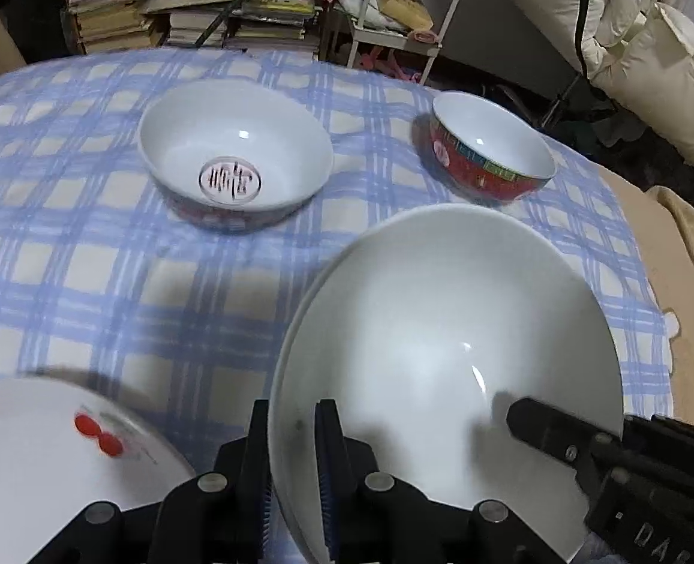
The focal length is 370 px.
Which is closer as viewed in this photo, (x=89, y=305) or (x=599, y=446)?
(x=599, y=446)

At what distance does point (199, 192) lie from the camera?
21.6cm

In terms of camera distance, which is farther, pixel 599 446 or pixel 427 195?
pixel 427 195

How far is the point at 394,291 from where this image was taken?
0.468 ft

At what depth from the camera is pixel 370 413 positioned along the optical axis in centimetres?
14.3

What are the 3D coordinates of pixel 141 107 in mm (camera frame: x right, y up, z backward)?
(-162, 150, -248)

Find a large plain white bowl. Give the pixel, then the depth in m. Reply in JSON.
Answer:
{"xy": [452, 346], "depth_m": 0.159}

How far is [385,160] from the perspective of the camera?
0.268m

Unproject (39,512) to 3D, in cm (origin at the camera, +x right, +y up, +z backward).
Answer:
(-15.4, -11.6, -11.1)

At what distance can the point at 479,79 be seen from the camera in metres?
1.167

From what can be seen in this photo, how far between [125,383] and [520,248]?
0.639 ft

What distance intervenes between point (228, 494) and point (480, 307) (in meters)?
0.126

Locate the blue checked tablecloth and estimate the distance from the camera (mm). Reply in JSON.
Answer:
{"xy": [74, 262], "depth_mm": 174}

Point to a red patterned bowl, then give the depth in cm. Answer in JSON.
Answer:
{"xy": [491, 148], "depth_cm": 30.3}

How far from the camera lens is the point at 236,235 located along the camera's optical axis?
0.703 feet

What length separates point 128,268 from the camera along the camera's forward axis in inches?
7.22

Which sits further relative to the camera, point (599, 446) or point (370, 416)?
point (370, 416)

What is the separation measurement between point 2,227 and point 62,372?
12.5 centimetres

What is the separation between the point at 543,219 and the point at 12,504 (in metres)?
0.427

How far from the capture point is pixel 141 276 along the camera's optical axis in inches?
7.27
